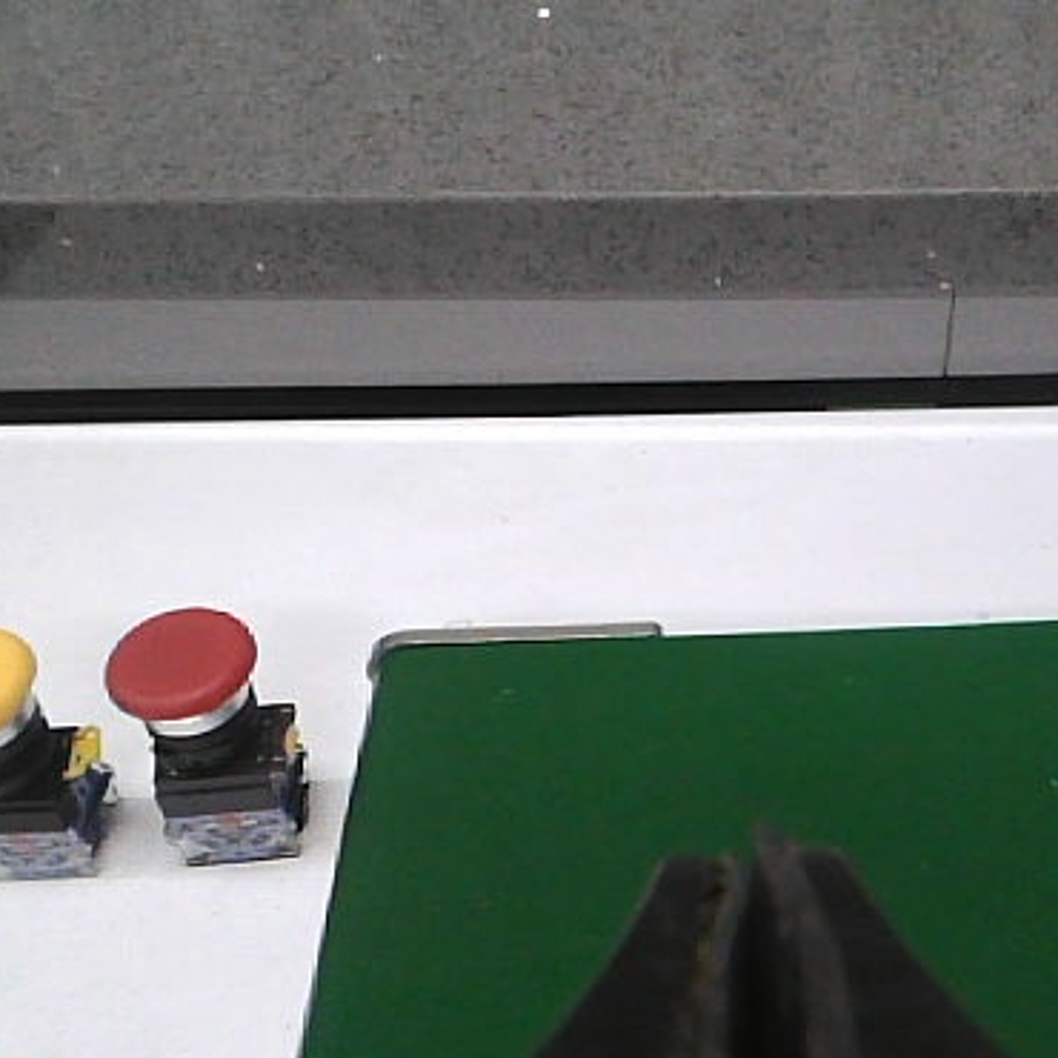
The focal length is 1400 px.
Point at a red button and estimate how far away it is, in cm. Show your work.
Location: (181, 664)
Opposite edges: (107, 664), (253, 664)
Size in pixels = 253 - 107 = 146 px
True size ~ 3.8 cm
Distance from the camera = focal length * true size / size in pixels = 1400 * 3.8 / 146 = 36.4 cm
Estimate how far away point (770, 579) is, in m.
0.497
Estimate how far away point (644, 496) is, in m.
0.529
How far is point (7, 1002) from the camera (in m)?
0.387
